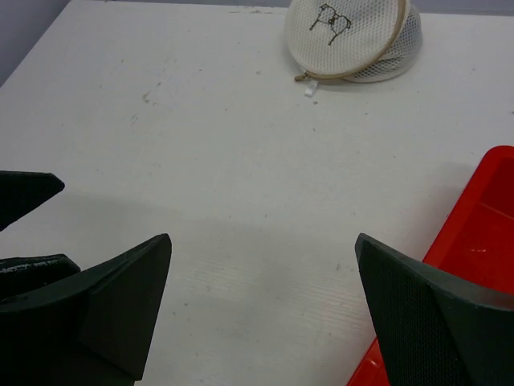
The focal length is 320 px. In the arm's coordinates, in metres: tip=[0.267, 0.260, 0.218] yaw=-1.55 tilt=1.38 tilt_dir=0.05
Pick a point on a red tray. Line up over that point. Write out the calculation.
Red tray: pixel (471, 248)
Spot straight below the gripper: (295, 308)
Gap right in the picture ≈ 0.184 m
Gap up in the picture ≈ 0.052 m
Picture right, in the arm's axes = (cos(yaw), sin(yaw)) = (cos(-1.55), sin(-1.55)) = (0.021, -1.000)
Picture up, in the arm's axes = (-sin(yaw), cos(yaw)) = (1.000, 0.021)
Move = gap right × picture right + gap up × picture up = 0.184 × (0.021, -1.000) + 0.052 × (1.000, 0.021) = (0.056, -0.183) m
Goal = tip + move = (0.267, 0.260) + (0.056, -0.183) = (0.323, 0.077) m
Length of the move = √(0.056² + (-0.183)²) = 0.191 m
Lined up before the move (within 0.02 m)? 0.191 ≥ 0.02, so no
